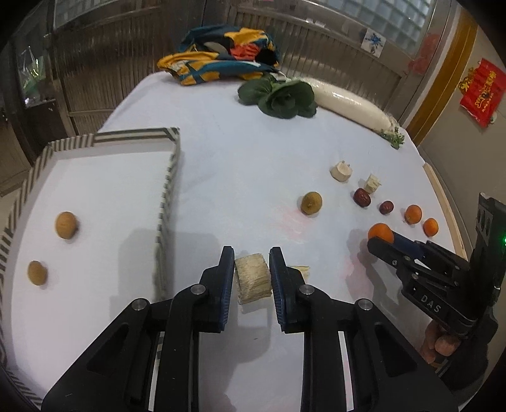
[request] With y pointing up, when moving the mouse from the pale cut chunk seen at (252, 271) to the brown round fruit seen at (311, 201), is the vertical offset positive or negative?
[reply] positive
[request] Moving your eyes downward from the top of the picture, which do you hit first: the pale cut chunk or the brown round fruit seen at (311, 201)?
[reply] the brown round fruit
